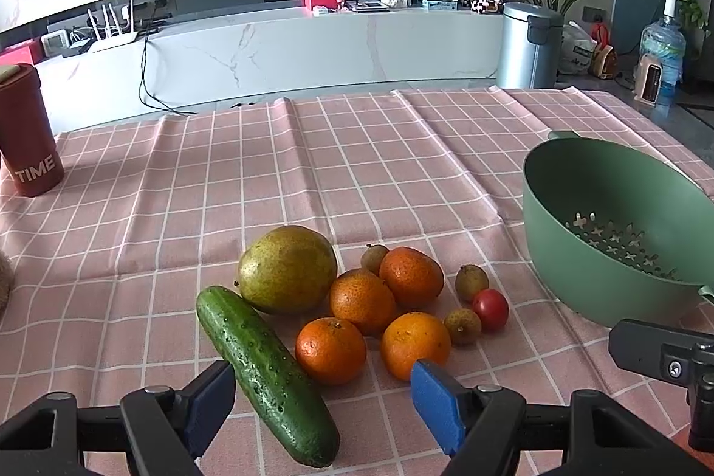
[request] Coming at the cucumber from the side opposite the red fruit located at x=490, y=306: is that the left or right in the camera image?
a. right b. left
[reply] b
[request] If someone looks at a mirrored copy of this photo, which side, right or left, should they search for the grey bin located at x=531, y=28?
a. left b. right
[reply] a
[request] After spinning the image half a turn, is the red fruit located at x=490, y=306 on the left-hand side?
a. yes b. no
[reply] a
